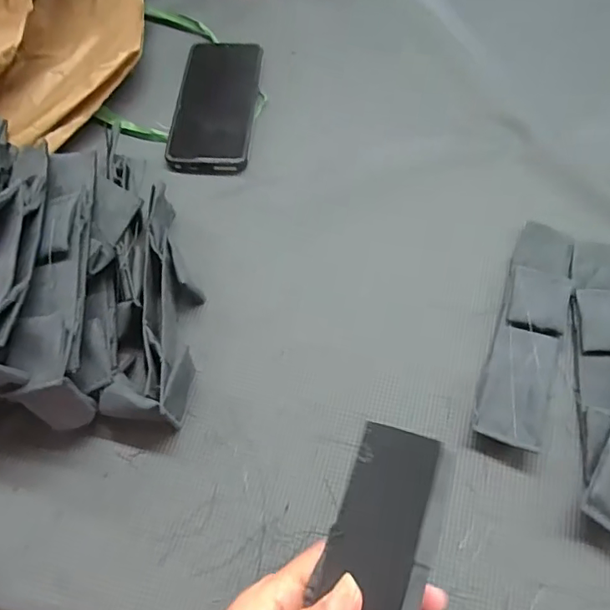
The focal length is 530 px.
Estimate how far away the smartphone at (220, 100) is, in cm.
52.4
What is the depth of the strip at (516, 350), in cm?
41.1
